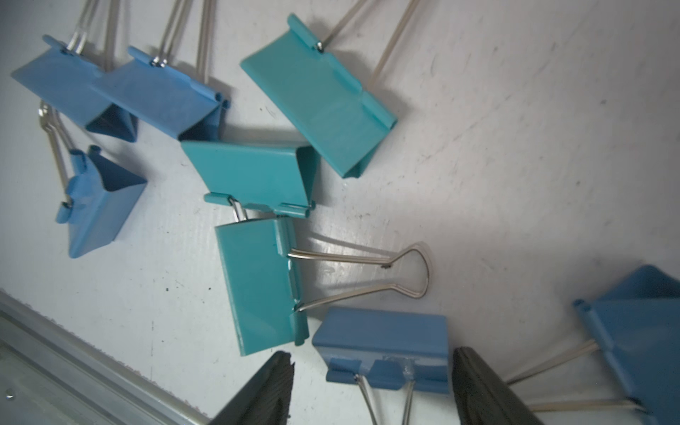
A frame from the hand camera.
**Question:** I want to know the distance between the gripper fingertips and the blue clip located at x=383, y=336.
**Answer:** 17 millimeters

